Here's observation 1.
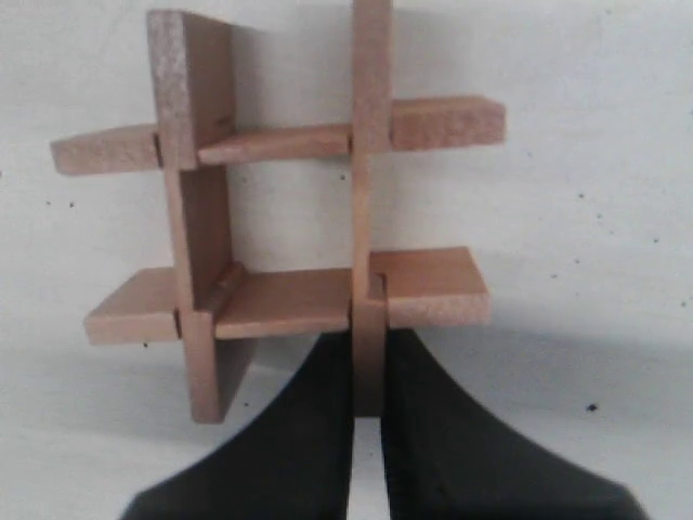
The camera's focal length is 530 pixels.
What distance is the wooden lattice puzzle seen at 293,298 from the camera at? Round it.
4 inches
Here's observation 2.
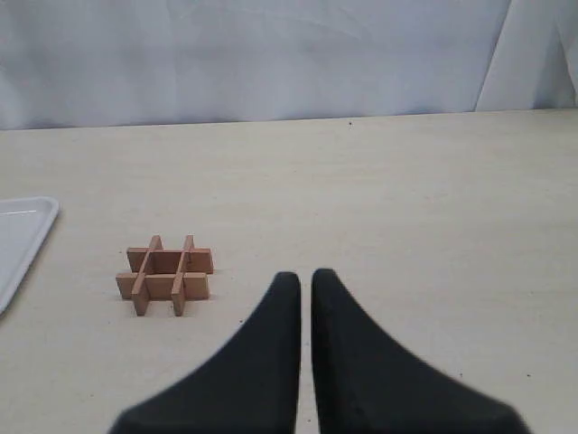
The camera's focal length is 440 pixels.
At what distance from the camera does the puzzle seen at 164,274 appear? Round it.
16 inches
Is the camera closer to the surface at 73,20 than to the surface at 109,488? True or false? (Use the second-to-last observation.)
True
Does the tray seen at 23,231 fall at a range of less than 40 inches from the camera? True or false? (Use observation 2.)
True
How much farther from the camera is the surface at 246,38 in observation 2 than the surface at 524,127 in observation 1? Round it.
20 inches
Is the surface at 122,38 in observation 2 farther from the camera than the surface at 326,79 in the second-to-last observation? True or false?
True
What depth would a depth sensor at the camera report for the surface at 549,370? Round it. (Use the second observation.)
13 inches
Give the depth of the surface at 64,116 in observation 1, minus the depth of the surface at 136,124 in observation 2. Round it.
-23 inches
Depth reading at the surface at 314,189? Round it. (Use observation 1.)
5 inches
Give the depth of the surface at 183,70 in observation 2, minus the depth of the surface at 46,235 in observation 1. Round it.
21 inches
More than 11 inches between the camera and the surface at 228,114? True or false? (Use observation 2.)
True
